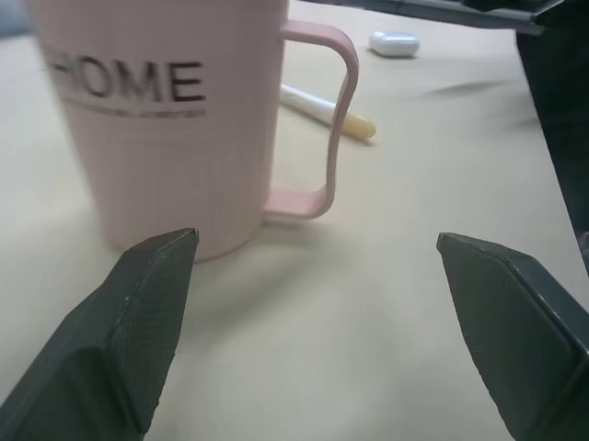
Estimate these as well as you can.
Question: camera-to-surface at x=241, y=389 minus camera-to-surface at x=137, y=390, in centimetres? Just the number.
Answer: 4.3

Question: How far into the scene is the surface at x=184, y=47, counting from the camera, in centimetres? Just the number.
Answer: 9.2

Question: Is the surface at x=115, y=309 at less than 10 centimeters from the camera?
Answer: Yes.

Question: How distant is the surface at x=91, y=253 from the surface at x=184, y=47, in centimetres? Just the number.
Answer: 9.2

